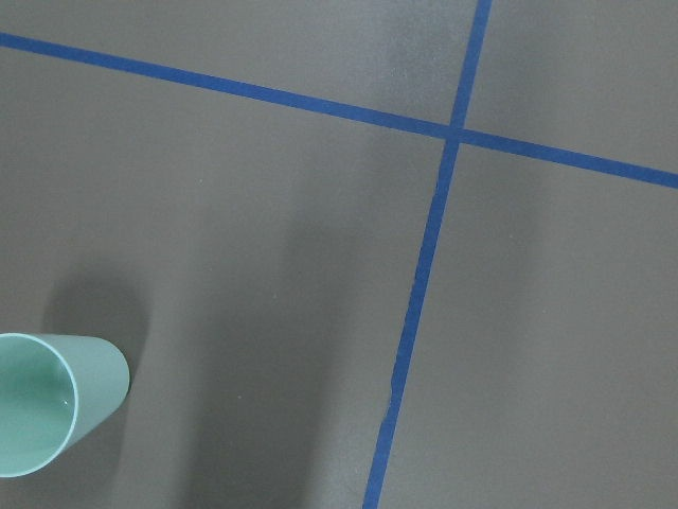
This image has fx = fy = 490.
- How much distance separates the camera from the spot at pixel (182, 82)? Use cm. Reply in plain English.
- The range from the camera to the spot at pixel (182, 82) is 36.1 centimetres.
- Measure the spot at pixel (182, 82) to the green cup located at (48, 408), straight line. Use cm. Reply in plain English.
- As the crow flies, the spot at pixel (182, 82) to the green cup located at (48, 408) is 24.8 centimetres.
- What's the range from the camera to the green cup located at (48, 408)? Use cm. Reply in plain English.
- The range from the camera to the green cup located at (48, 408) is 33.2 centimetres.
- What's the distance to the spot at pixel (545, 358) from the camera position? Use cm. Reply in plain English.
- Measured from the camera, the spot at pixel (545, 358) is 33.4 centimetres away.
